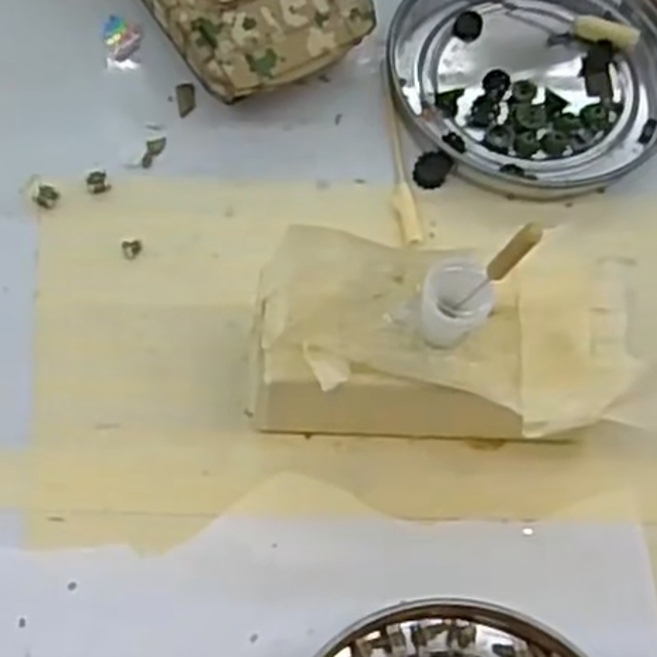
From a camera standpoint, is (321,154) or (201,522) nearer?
(201,522)

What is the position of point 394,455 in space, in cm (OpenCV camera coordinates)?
(1.5, 3.0, 23.6)

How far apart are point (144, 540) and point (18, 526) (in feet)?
0.10

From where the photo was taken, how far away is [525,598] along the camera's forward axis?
22.6 cm

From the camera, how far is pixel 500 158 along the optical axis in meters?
0.27

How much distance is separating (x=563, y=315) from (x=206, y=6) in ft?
0.40

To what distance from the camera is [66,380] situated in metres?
0.24

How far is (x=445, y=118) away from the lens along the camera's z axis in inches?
10.92

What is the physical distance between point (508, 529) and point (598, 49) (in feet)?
0.47

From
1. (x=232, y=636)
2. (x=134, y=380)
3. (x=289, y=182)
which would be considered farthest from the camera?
(x=289, y=182)

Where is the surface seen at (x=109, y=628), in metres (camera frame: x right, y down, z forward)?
(-0.049, 0.067, 0.215)

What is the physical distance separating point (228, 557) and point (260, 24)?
13.7cm

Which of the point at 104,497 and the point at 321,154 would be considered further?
the point at 321,154

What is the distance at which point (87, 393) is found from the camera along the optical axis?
0.779ft

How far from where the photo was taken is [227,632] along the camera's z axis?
0.22m

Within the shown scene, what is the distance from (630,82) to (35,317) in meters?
0.18

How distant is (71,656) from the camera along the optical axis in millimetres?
212

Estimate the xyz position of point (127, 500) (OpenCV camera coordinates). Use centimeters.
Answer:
(-4.7, 4.0, 22.8)

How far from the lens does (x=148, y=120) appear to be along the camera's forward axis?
0.891 ft

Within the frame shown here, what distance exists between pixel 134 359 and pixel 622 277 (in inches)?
4.53

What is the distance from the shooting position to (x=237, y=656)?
0.705ft

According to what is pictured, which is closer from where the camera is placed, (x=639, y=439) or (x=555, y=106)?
(x=639, y=439)

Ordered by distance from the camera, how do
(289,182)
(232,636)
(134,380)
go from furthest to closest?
1. (289,182)
2. (134,380)
3. (232,636)
